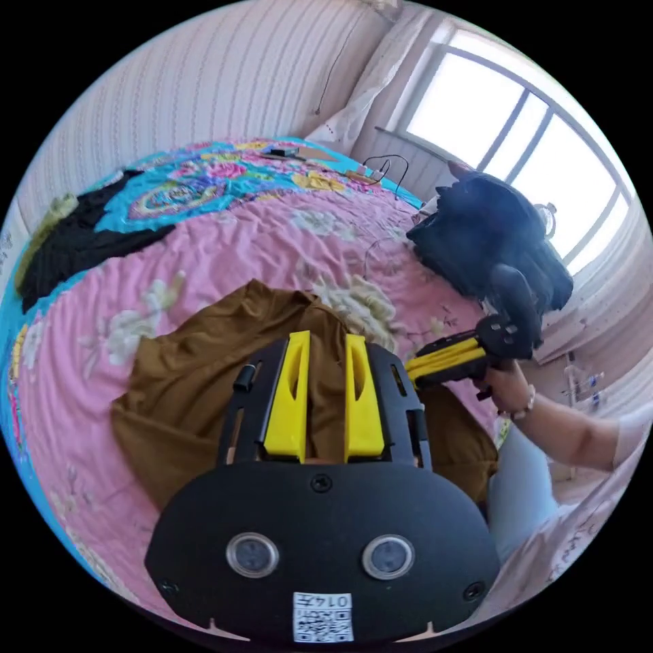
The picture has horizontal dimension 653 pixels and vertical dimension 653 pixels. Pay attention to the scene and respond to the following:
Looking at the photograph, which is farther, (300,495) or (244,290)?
(244,290)

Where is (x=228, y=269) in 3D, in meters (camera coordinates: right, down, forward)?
(-0.183, -0.115, 0.304)

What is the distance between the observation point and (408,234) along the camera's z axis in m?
0.547

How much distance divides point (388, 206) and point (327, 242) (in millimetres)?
544

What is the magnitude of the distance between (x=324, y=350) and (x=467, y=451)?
1.126 ft

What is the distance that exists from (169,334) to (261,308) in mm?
149

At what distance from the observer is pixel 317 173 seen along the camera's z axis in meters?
0.725

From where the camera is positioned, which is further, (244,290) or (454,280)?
(454,280)

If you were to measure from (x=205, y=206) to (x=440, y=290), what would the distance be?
0.712 m

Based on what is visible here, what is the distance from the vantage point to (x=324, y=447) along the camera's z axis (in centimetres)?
22.4

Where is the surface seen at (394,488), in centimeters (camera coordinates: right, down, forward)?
(1.9, 4.6, 4.3)

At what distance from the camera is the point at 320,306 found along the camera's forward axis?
0.981ft

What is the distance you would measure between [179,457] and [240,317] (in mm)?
210

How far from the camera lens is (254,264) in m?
0.326

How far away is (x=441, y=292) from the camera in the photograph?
0.494 meters

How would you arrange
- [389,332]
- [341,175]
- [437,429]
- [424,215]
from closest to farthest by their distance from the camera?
1. [437,429]
2. [389,332]
3. [424,215]
4. [341,175]

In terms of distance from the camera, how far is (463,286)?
0.517 metres

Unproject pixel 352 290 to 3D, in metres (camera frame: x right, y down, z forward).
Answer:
(0.046, -0.089, 0.387)

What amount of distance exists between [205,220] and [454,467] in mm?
742

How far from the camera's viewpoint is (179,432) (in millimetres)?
170

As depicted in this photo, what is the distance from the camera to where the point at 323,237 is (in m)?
0.426

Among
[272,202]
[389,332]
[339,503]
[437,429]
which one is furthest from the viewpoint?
[272,202]
